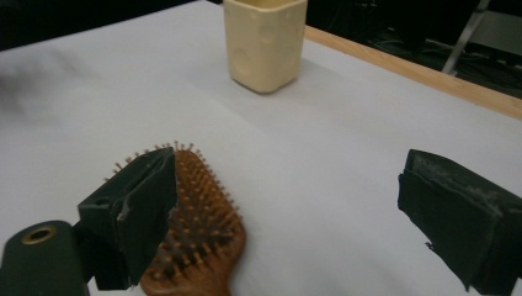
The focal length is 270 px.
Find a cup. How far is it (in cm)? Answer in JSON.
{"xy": [264, 21], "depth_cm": 28.6}
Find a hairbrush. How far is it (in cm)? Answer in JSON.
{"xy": [188, 270], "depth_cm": 18.1}
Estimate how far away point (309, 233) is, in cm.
21.9
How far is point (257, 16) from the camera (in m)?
0.283
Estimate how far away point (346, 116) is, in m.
0.328
